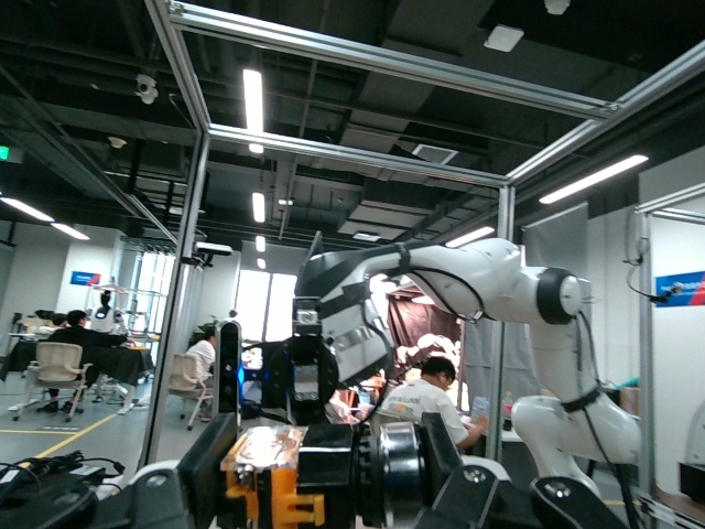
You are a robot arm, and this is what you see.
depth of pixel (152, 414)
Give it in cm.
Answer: 128.8cm or so.
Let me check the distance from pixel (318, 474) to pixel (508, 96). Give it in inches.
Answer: I'd say 46.5in.
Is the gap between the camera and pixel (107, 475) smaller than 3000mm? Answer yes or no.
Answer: yes
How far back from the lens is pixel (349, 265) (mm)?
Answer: 574mm or so.
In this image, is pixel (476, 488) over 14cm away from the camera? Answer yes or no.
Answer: no
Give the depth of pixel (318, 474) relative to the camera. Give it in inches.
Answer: 4.8in or so.
